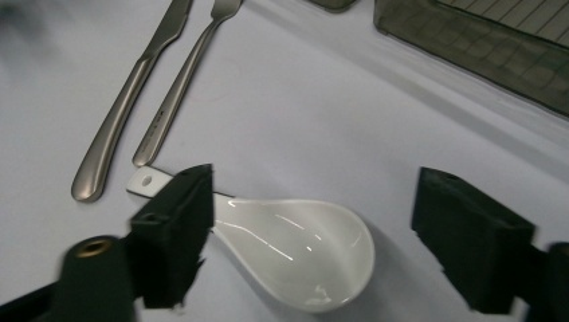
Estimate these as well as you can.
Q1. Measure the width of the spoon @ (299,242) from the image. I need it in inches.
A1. Maybe 2 in.

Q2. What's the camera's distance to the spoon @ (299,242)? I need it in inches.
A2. Roughly 5 in.

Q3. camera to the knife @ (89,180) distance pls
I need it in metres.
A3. Roughly 0.16 m.

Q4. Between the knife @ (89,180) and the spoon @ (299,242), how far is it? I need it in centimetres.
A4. Approximately 13 cm.

